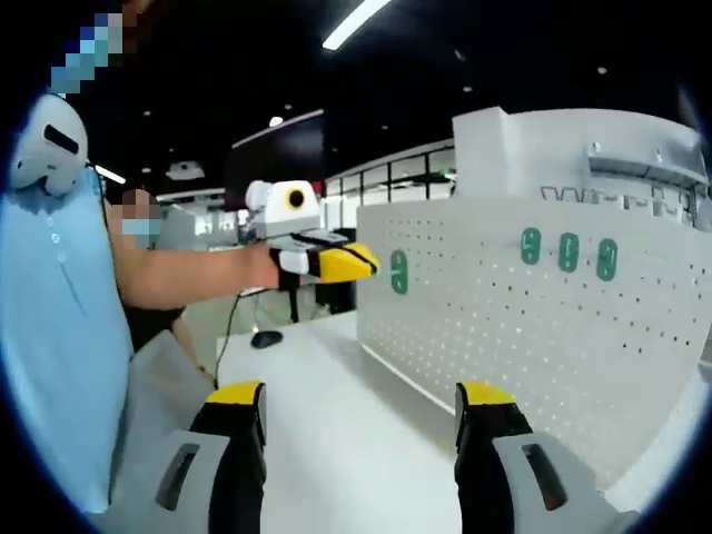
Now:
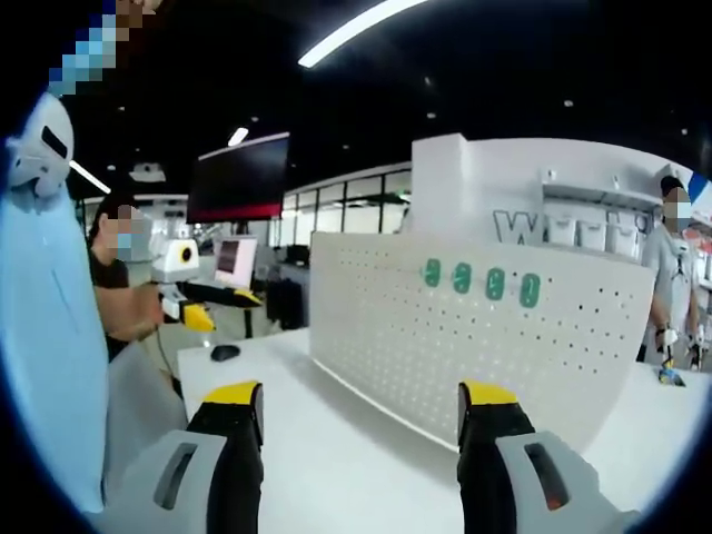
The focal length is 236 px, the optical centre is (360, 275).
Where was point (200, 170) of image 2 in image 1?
[233, 157]
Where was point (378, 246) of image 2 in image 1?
[431, 214]
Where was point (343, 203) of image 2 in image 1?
[388, 185]
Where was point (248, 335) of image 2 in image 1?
[294, 320]
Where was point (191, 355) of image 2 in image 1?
[231, 342]
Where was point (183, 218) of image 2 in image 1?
[224, 209]
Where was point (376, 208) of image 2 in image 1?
[422, 188]
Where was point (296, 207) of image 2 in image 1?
[341, 192]
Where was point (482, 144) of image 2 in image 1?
[522, 117]
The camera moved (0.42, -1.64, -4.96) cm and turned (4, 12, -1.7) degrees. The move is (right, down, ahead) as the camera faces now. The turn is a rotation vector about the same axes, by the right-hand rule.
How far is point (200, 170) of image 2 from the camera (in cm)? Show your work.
Same point in image 1: (233, 157)
Lens distortion: too large to triangulate
Depth by eye ≈ 84.6 cm
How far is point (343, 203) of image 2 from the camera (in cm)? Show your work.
Same point in image 1: (388, 185)
Lens distortion: small
With the camera's turn undone = (388, 185) rotated by (-4, -12, 1.7) degrees = (341, 204)
Disparity in x = 341 − 343 = -2 px, too small to triangulate
Depth by eye ≈ 491.0 cm
